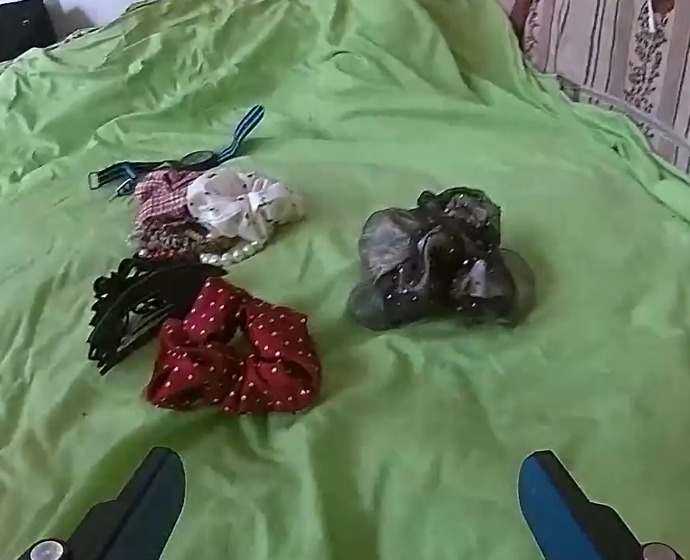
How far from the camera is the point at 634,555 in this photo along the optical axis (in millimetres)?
62

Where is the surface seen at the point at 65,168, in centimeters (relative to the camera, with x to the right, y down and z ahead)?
(-35.3, -14.9, 52.5)

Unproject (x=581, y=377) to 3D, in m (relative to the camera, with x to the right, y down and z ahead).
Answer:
(0.116, 0.046, 0.213)

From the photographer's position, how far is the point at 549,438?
7.28 inches

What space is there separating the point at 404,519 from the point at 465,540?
0.082 feet

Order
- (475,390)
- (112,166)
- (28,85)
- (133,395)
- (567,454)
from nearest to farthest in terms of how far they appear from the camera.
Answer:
(567,454), (475,390), (133,395), (112,166), (28,85)

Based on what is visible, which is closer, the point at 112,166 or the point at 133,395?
the point at 133,395

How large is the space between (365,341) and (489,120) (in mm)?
315

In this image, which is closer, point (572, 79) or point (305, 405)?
point (305, 405)

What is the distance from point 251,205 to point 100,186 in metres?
0.258

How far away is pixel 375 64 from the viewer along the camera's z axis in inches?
19.93

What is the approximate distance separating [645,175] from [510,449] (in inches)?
12.75

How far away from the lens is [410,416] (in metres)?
0.208

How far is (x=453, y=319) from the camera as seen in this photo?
26.0 centimetres

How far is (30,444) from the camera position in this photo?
209 mm

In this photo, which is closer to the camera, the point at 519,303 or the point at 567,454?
the point at 567,454

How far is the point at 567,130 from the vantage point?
1.458 ft

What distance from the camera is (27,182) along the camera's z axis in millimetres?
524

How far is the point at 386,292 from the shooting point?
9.91 inches

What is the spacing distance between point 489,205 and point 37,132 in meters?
0.610

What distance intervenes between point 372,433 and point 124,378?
0.148m

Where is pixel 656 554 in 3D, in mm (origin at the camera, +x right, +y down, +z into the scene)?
(55, 46, 60)

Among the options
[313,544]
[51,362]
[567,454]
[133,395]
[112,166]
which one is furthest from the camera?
[112,166]
